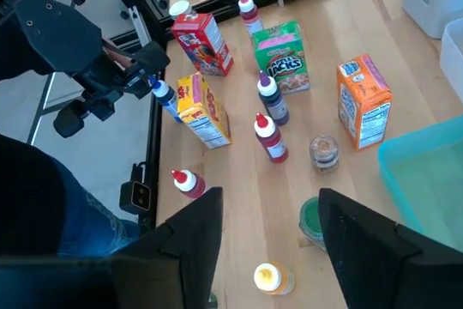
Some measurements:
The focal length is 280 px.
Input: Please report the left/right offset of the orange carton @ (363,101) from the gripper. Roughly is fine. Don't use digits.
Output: right: thirteen centimetres
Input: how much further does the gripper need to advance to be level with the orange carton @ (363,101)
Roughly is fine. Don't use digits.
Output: twenty-three centimetres
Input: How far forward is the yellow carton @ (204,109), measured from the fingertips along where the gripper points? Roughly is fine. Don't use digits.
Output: thirty-one centimetres
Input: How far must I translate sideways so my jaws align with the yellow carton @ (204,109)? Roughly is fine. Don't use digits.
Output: left: seven centimetres
